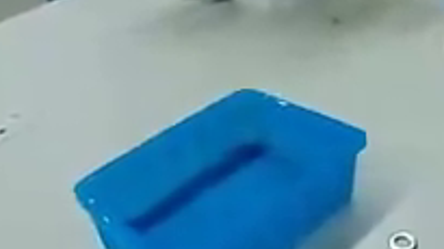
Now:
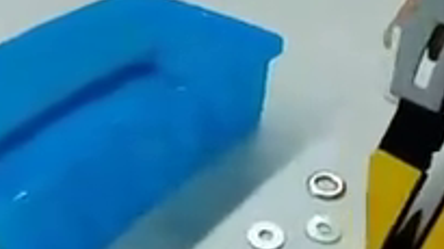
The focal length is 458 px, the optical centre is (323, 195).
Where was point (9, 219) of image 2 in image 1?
out of view
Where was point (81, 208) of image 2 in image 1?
out of view
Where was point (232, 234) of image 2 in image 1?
out of view
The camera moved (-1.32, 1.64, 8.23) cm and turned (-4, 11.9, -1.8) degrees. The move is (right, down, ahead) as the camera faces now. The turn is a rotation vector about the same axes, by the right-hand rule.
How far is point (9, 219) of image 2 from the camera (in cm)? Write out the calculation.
Match in image 1: out of view, so can't triangulate
Depth by eye ≈ 11.9 cm
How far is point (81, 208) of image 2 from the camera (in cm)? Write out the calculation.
Match in image 1: out of view, so can't triangulate
Depth by eye ≈ 15.0 cm
